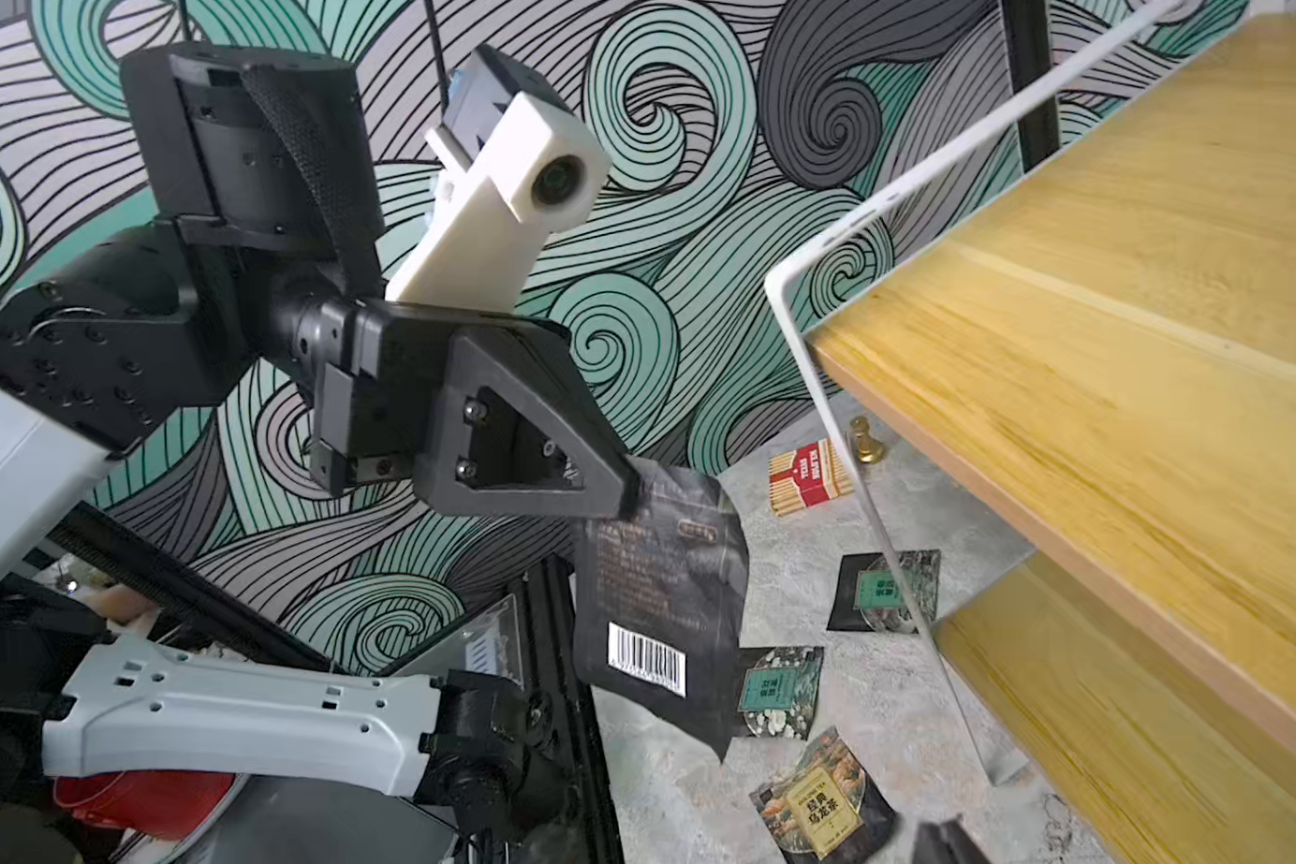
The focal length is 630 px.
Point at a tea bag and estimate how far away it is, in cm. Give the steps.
Location: (660, 613)
Edge pixels: (651, 713), (665, 469)
Size in the image = √((665 - 651)² + (713 - 469)²) = 244 px
Physical size ≈ 8.6 cm
Distance from the camera = focal length × physical size / size in the image = 630 × 8.6 / 244 = 22.2 cm
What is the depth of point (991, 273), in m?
0.188
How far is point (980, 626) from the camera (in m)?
0.303
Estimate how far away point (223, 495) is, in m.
0.622
